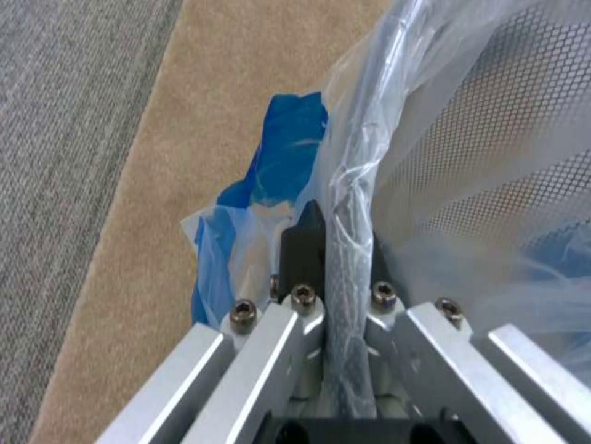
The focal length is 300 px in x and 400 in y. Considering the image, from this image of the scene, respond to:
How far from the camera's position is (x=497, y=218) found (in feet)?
0.676

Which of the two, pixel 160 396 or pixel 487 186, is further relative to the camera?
pixel 487 186

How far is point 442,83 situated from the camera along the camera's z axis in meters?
0.171

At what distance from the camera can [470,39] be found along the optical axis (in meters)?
0.158

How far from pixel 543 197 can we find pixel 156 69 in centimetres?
50.8

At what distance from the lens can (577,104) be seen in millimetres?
161

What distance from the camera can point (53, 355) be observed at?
1.077 feet

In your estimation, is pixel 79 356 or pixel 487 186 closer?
pixel 487 186

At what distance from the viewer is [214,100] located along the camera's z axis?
49.1cm

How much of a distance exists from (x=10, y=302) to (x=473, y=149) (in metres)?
0.465

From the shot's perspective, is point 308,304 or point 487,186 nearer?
point 308,304

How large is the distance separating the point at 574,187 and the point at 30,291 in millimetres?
501

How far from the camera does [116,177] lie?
40.9cm

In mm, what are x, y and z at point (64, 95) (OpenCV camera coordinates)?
(-326, -134, 417)

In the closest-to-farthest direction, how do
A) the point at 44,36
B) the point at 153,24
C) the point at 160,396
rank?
the point at 160,396, the point at 44,36, the point at 153,24

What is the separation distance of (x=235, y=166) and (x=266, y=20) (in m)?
0.259

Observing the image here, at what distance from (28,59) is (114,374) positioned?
353 millimetres

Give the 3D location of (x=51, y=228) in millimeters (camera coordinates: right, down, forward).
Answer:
(-300, 5, 364)

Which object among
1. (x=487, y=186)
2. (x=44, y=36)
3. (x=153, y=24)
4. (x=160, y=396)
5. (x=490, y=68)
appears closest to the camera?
(x=160, y=396)

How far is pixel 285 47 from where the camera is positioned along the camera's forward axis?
577mm

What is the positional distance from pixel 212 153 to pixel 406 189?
0.328 meters

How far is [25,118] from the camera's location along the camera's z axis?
1.284 ft

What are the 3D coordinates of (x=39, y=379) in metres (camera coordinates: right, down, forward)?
(-0.277, 0.127, 0.319)
